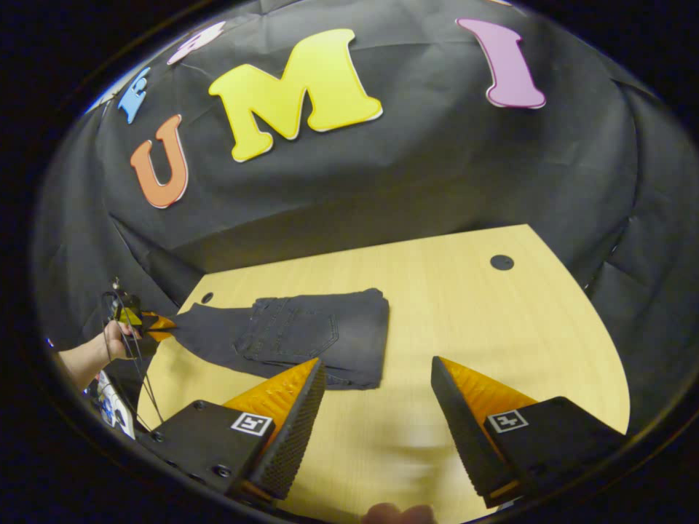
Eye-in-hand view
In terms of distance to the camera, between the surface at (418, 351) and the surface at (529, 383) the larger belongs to the surface at (418, 351).
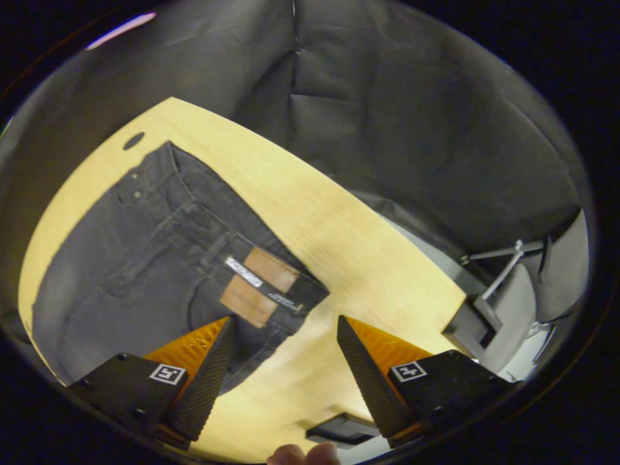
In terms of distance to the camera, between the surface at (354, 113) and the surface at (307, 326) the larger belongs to the surface at (354, 113).
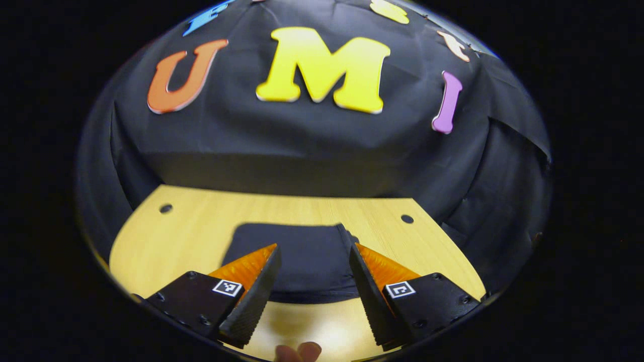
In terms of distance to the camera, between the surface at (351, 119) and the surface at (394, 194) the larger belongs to the surface at (394, 194).
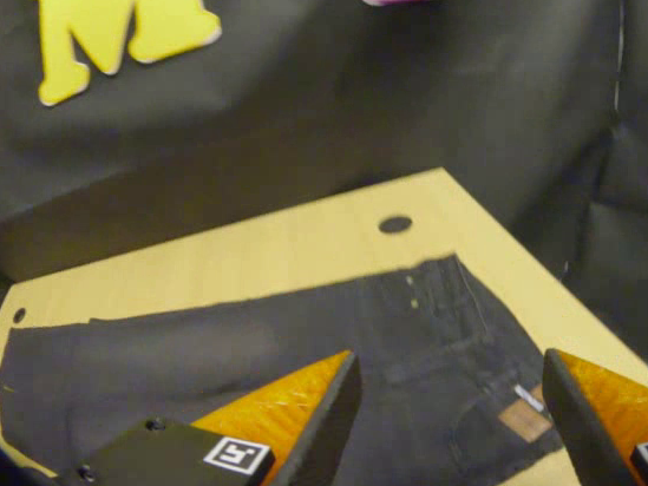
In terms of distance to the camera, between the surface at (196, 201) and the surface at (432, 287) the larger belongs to the surface at (196, 201).
